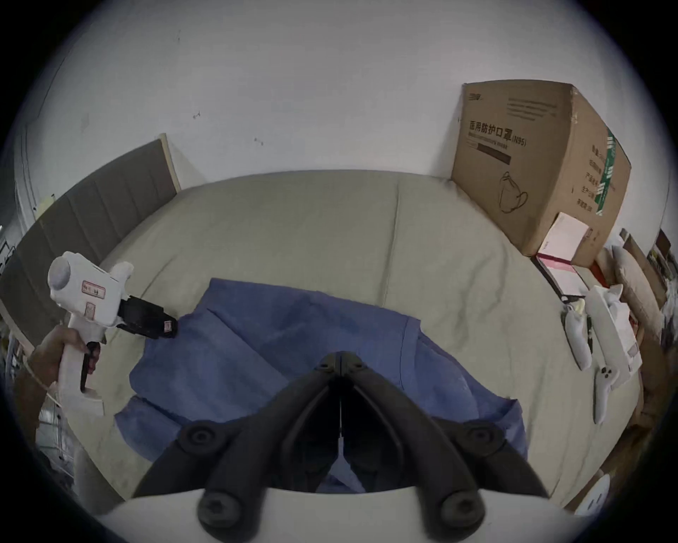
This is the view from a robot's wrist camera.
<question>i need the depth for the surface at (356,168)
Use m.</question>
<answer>0.846 m</answer>
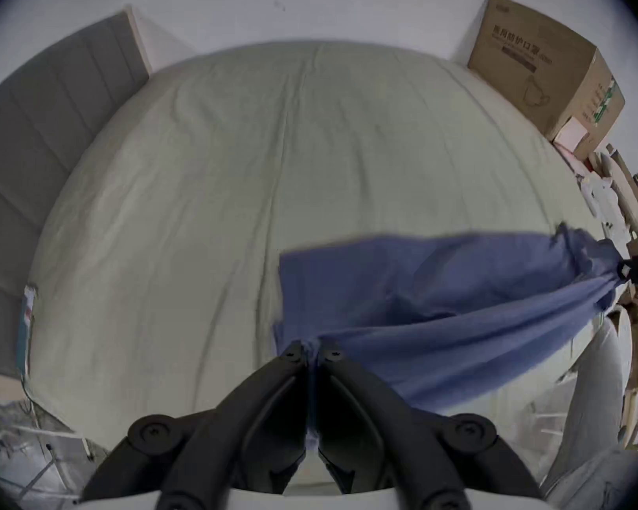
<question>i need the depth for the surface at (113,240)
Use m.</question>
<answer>0.214 m</answer>
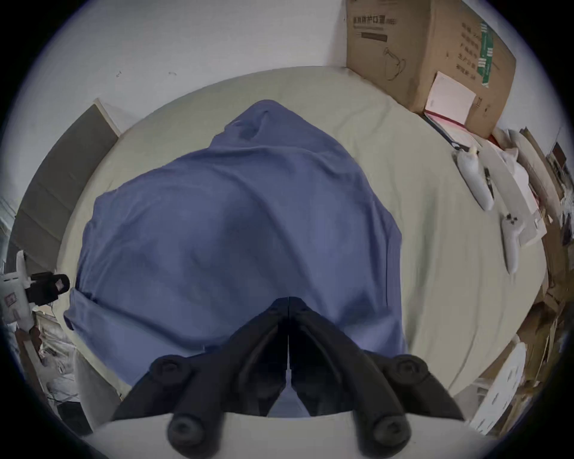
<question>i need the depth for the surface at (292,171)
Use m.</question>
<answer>0.225 m</answer>
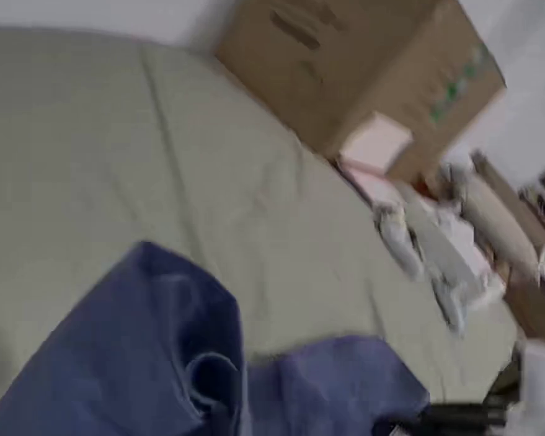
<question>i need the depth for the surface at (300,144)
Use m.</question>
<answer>0.815 m</answer>
